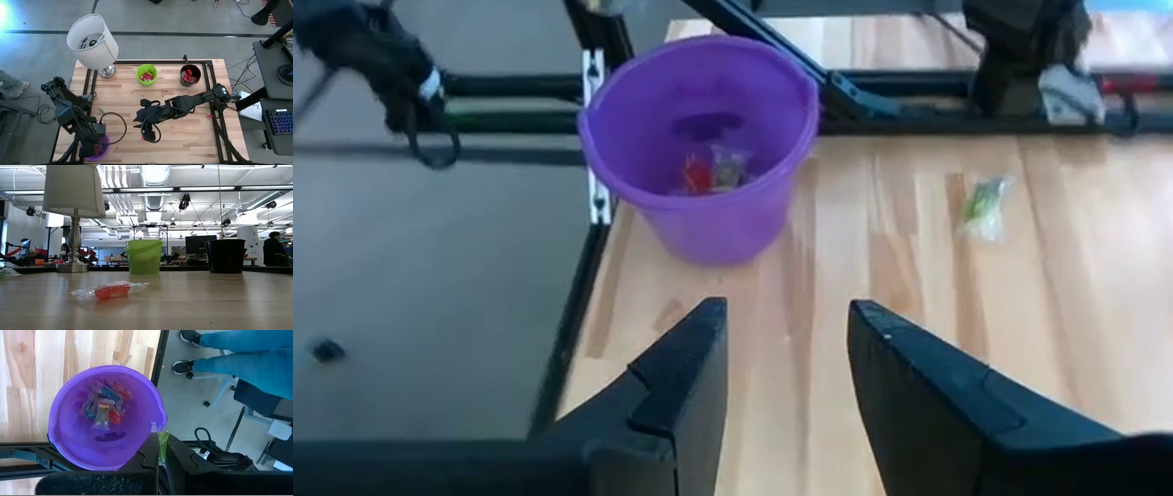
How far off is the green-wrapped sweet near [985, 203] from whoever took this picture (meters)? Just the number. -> 0.462
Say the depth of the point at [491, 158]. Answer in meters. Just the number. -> 1.751
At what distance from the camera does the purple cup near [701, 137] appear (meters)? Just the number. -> 0.489
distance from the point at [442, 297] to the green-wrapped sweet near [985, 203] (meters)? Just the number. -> 1.426
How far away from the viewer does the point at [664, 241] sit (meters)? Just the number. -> 0.450
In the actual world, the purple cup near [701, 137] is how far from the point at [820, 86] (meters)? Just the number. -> 0.116
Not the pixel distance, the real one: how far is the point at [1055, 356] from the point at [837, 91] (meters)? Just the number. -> 0.279
